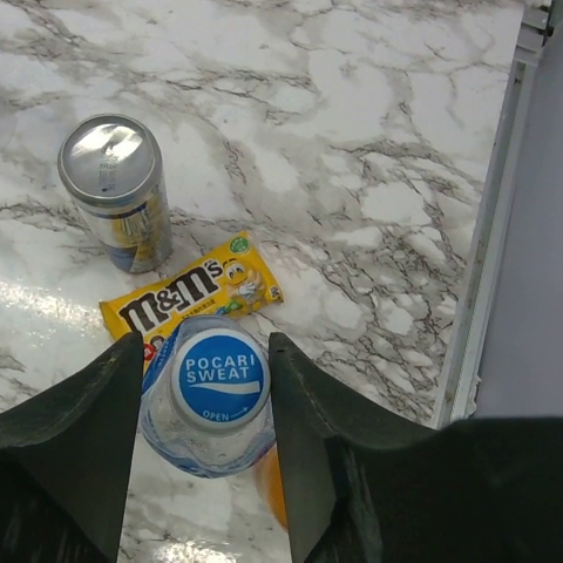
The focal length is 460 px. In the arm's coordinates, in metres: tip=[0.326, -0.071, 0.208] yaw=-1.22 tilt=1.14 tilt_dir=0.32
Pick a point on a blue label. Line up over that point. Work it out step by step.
Blue label: at (222, 372)
Where the gripper would land: (204, 344)
Gap right in the image ≈ 0.005 m
Gap up in the image ≈ -0.010 m
Image right, in the arm's axes = (cos(yaw), sin(yaw)) = (cos(-1.22), sin(-1.22)) = (0.344, -0.939)
Image up, in the arm's axes = (-sin(yaw), cos(yaw)) = (0.939, 0.344)
Move = gap right · image right + gap up · image up = 0.005 · (0.344, -0.939) + (-0.010) · (0.939, 0.344) = (-0.008, -0.008) m
New position = tip + move = (0.326, -0.071) + (-0.008, -0.008) = (0.318, -0.079) m
Distance to move = √((-0.008)² + (-0.008)²) = 0.011 m
Lined up already (within 0.02 m)? 0.011 < 0.02, so yes
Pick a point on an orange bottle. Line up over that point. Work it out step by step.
Orange bottle: at (269, 468)
Where the gripper would land: (204, 344)
Gap right in the image ≈ 0.050 m
Gap up in the image ≈ -0.058 m
Image right, in the arm's axes = (cos(yaw), sin(yaw)) = (cos(-1.22), sin(-1.22)) = (0.344, -0.939)
Image up, in the arm's axes = (-sin(yaw), cos(yaw)) = (0.939, 0.344)
Move = gap right · image right + gap up · image up = 0.050 · (0.344, -0.939) + (-0.058) · (0.939, 0.344) = (-0.037, -0.067) m
New position = tip + move = (0.326, -0.071) + (-0.037, -0.067) = (0.289, -0.138) m
Distance to move = √((-0.037)² + (-0.067)²) = 0.077 m
Lined up already (within 0.02 m)? 0.077 ≥ 0.02, so no
